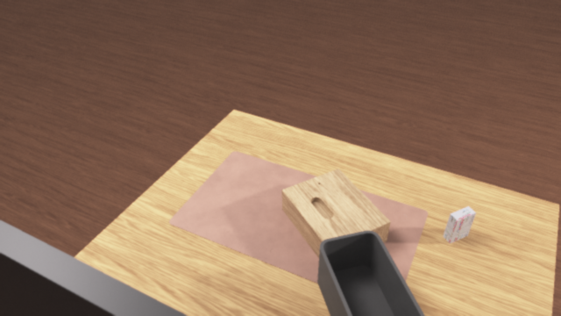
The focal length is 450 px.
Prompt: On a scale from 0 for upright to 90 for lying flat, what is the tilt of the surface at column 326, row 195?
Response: about 89°

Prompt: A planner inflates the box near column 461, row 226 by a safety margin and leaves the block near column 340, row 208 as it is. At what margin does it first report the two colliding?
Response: about 5in

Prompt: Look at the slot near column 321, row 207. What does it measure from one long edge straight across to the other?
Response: about 1in

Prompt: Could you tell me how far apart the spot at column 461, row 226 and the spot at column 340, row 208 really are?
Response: about 9in

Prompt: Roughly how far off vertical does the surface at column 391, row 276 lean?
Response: about 0°

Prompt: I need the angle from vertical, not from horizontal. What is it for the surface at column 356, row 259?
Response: about 0°

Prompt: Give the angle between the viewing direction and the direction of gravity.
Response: about 51°

